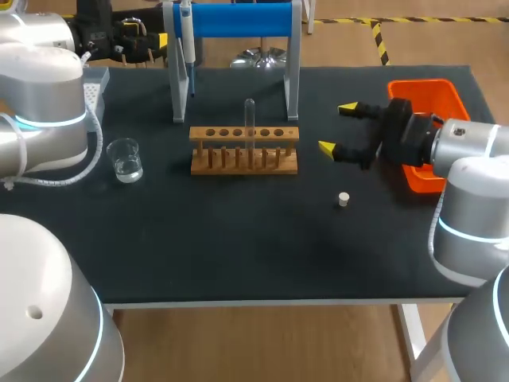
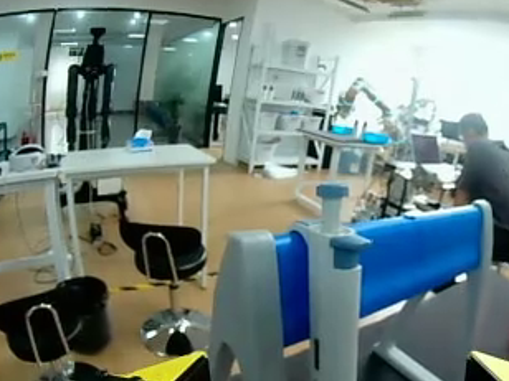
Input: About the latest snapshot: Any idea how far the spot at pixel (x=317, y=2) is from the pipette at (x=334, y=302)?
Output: approximately 5.35 m
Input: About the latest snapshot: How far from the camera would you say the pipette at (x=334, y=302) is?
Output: approximately 0.18 m
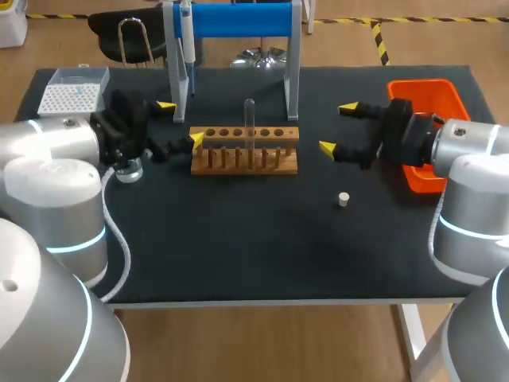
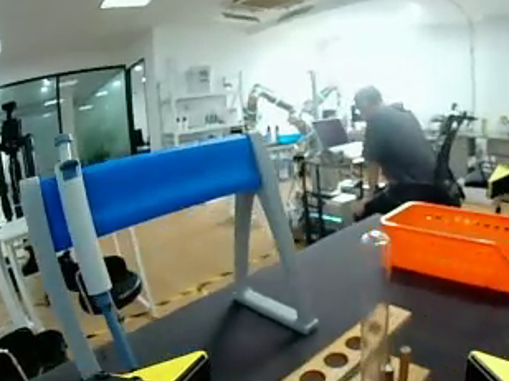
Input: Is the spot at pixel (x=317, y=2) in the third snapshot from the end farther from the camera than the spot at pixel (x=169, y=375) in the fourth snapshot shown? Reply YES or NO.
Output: YES
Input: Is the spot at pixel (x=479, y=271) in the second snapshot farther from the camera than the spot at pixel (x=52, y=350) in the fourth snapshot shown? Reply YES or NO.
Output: NO
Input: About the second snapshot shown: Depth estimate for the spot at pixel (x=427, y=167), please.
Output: approximately 2.04 m
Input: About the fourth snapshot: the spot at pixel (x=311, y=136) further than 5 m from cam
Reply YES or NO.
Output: NO
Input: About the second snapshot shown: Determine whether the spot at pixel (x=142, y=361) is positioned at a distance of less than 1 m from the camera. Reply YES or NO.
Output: NO
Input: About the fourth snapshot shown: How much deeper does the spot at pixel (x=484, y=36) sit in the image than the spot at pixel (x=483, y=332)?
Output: approximately 3.63 m
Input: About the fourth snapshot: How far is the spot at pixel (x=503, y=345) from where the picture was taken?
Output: approximately 0.33 m
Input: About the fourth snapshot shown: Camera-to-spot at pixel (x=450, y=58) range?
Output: approximately 4.52 m
